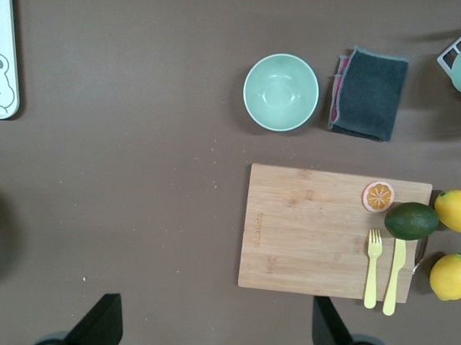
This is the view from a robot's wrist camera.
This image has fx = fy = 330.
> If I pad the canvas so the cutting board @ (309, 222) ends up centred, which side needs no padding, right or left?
left
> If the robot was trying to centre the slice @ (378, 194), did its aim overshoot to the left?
yes
